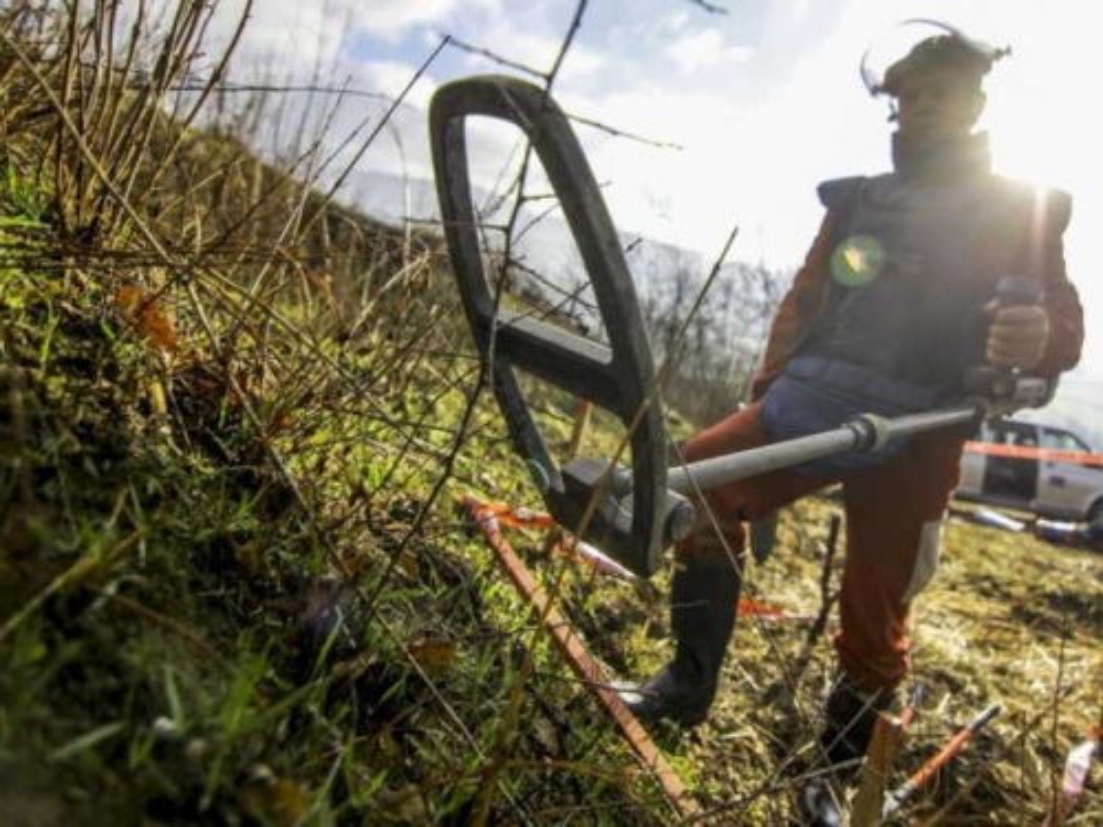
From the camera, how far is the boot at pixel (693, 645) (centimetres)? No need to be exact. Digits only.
149
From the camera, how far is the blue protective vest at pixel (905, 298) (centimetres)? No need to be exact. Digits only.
162
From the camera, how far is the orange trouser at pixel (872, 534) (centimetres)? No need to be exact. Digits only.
149
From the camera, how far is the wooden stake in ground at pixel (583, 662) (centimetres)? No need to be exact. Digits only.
120
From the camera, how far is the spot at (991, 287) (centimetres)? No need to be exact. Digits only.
157
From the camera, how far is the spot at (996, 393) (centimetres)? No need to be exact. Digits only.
154
